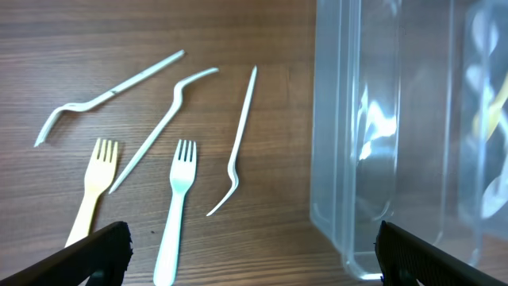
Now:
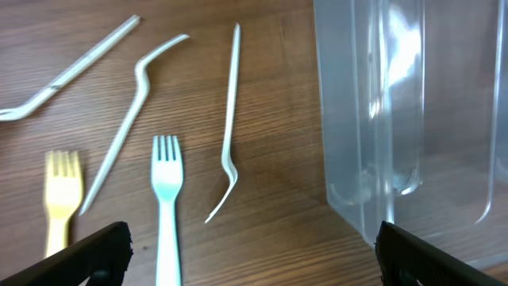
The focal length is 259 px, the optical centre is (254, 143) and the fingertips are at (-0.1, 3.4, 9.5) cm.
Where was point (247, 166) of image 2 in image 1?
[247, 176]
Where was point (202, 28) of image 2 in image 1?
[228, 65]
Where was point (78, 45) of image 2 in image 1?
[136, 65]
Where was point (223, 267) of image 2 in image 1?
[214, 261]
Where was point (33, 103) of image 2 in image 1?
[94, 102]
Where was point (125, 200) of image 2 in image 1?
[145, 188]
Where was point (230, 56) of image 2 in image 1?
[246, 89]
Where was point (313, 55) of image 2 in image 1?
[310, 96]
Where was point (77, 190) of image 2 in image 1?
[110, 173]
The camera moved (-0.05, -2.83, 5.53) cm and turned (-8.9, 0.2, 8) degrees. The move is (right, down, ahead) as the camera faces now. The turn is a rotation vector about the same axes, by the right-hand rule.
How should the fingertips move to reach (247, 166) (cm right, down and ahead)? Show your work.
Same point in image 1: (247, 176)
Lens distortion: small
With the camera's turn undone = (247, 176) rotated by (8.9, -0.2, -8) degrees = (248, 136)
Disparity in y = 136 - 166 = -30 px
Pixels from centre = 136 - 143 = -7 px
Depth = (focal length · move down - pixels from centre · move ahead) / disparity = (259 · (-2.83) - (-7) · 5.53) / (-30) = (-732.97 - (-38.71)) / (-30) = -694.26 / (-30) = 23.1 cm
Right of the camera = (x - centre x) · depth / focal length = (247 - 254) · 23.1 / 259 = -0.6 cm
Down from the camera = (y - centre y) · depth / focal length = (166 - 143) · 23.1 / 259 = 2.1 cm
From the fingertips = (right, down, depth) - fingertips = (-0.6, 2.1, 23.1) - (-0.1, 3.4, 9.5) = (-0.5, -1.3, 13.6) cm
Between the fingers? no
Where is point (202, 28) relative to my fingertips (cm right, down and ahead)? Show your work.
Same point in image 1: (228, 65)
Lens distortion: small
With the camera's turn undone = (228, 65) rotated by (8.9, -0.2, -8) degrees = (211, 24)
Disparity in x = 211 - 202 = 9 px, too small to triangulate
Estimated depth ≈ 21.5 cm
Right of the camera ≈ -4.4 cm
Down from the camera ≈ -9.7 cm
From the fingertips = (right, down, depth) - fingertips = (-4.4, -9.7, 21.5) - (-0.1, 3.4, 9.5) = (-4.3, -13.1, 12.0) cm
Between the fingers? no
